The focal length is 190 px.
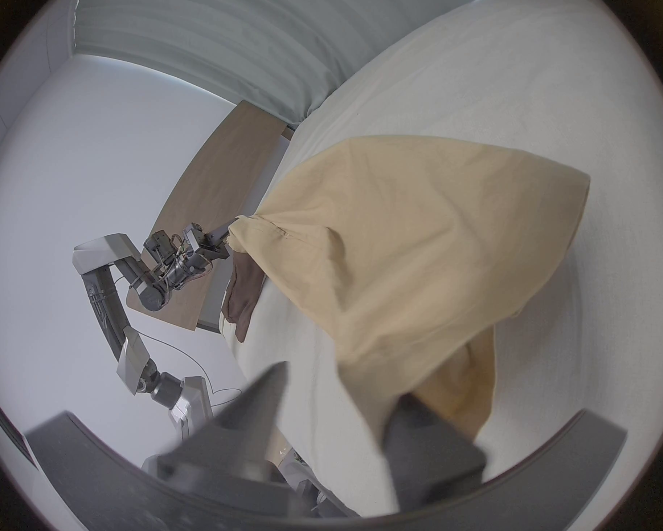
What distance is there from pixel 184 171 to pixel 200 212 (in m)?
0.317

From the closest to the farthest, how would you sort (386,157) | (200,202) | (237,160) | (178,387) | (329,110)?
1. (386,157)
2. (178,387)
3. (329,110)
4. (200,202)
5. (237,160)

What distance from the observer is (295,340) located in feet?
0.968

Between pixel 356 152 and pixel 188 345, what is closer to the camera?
pixel 356 152

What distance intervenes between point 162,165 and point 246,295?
1031mm

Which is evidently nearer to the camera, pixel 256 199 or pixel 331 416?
pixel 331 416

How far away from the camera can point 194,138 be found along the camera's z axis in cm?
88.1

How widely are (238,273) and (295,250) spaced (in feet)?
1.333

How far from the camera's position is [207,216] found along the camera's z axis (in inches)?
34.50

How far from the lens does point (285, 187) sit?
260mm

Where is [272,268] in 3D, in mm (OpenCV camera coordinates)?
(-75, 4, 231)

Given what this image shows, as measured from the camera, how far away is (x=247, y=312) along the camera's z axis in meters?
0.496

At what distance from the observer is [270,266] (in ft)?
0.766

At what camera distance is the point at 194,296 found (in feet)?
2.656

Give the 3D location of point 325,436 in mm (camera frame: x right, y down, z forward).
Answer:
(-6, 201, 175)

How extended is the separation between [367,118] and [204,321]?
1.089 m

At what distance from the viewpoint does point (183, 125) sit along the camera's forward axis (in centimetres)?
82.9

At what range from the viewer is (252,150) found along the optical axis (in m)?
1.046

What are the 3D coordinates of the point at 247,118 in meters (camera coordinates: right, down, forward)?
(-0.570, -1.017, 1.022)

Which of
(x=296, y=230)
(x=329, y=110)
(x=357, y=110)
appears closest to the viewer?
(x=296, y=230)

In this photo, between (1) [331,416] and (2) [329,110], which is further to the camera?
(2) [329,110]

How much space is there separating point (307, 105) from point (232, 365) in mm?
1711

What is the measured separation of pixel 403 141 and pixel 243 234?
0.804 ft
